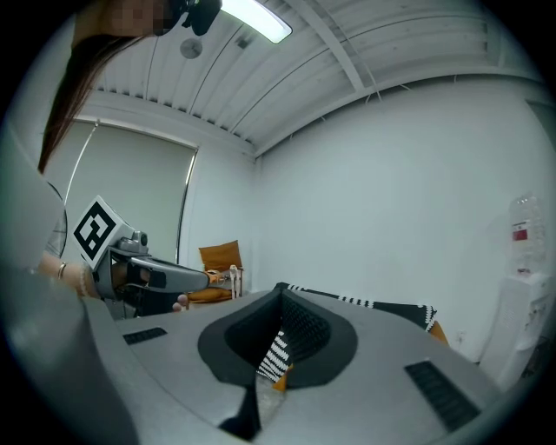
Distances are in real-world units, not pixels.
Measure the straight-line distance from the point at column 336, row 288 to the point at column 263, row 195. ~167.2 centimeters
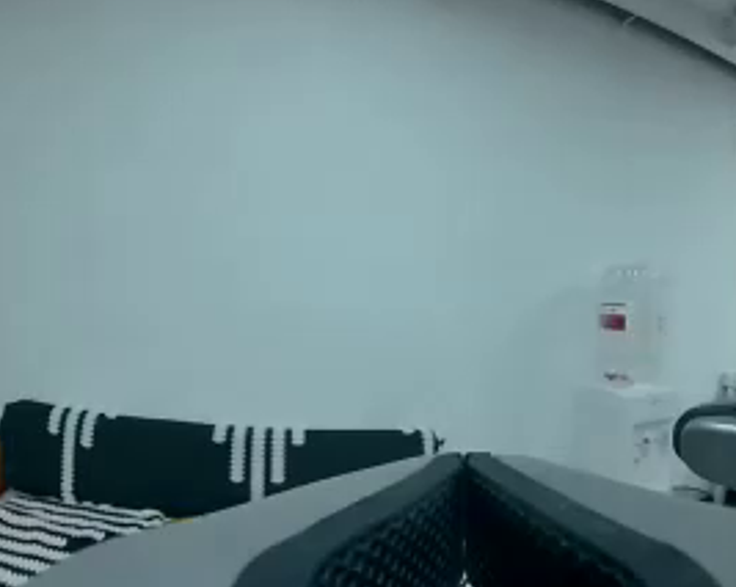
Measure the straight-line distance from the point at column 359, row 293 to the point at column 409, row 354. ~29.7 centimeters
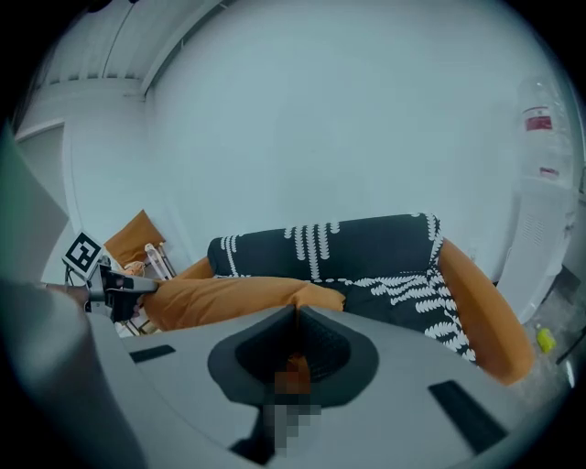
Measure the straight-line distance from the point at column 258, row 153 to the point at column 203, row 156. ~50.9 centimeters
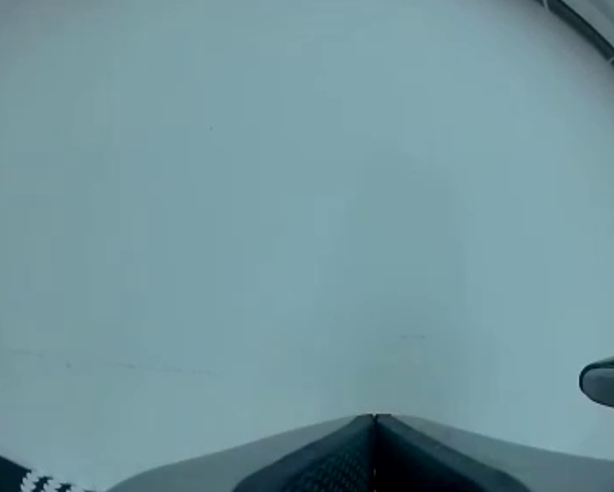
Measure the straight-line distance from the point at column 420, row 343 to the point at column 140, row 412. ~56.3 centimeters
